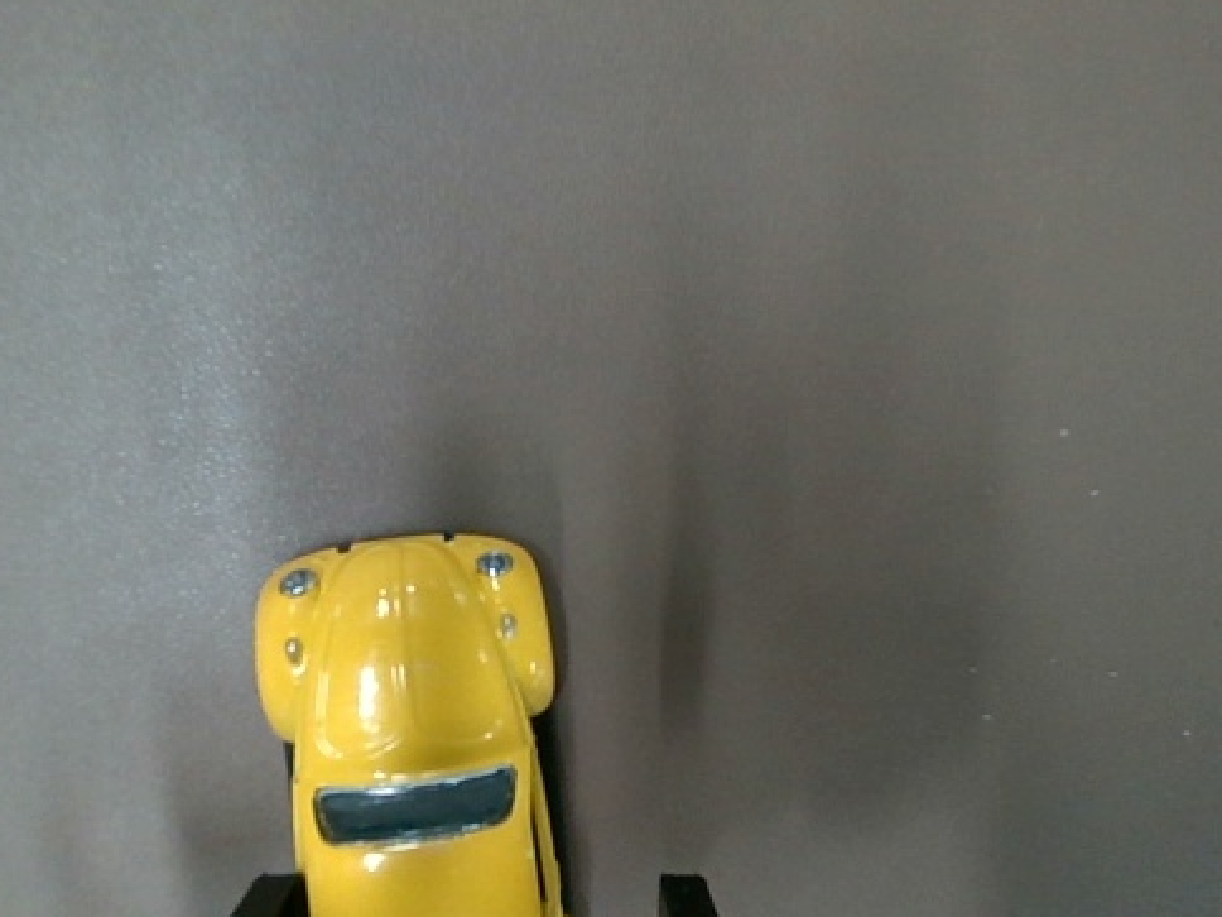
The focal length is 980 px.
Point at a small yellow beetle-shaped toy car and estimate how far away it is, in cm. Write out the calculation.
Pixel: (417, 817)
Edge pixels: (295, 853), (552, 831)
Size in pixels = √((552 - 295)² + (853 - 831)²) = 258 px
True size ≈ 3.9 cm
Distance = focal length · true size / size in pixels = 980 · 3.9 / 258 = 14.8 cm
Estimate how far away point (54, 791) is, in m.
0.168
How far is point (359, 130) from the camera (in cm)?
16.3
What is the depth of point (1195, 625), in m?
0.190
